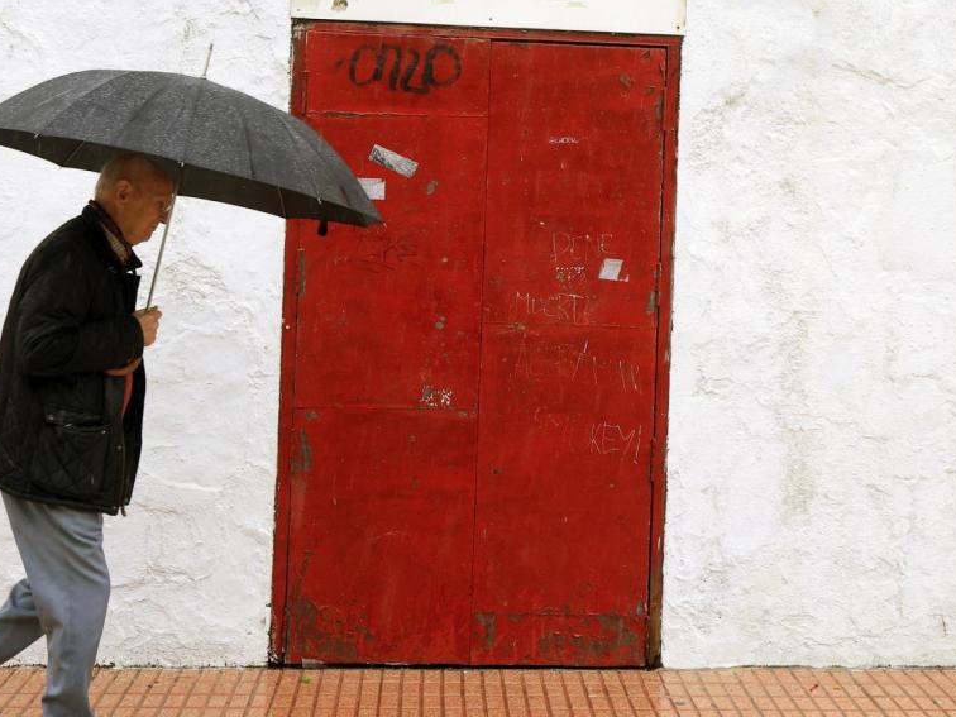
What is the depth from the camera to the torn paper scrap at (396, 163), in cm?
522.7
